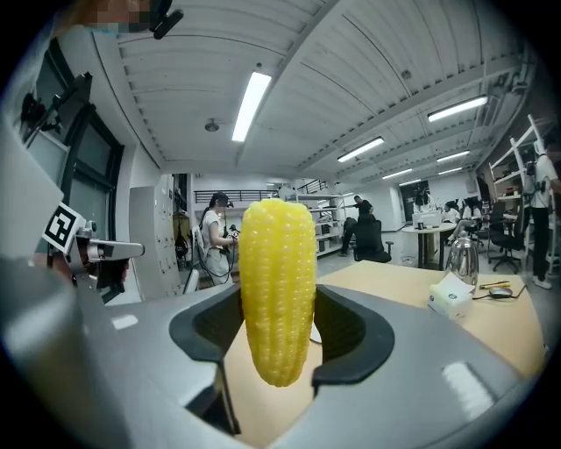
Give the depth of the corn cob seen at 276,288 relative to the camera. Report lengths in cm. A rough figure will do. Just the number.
7
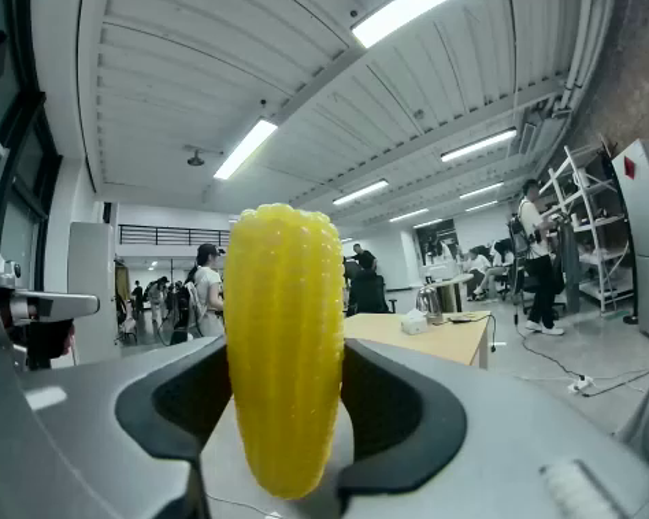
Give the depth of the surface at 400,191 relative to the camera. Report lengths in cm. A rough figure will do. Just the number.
461
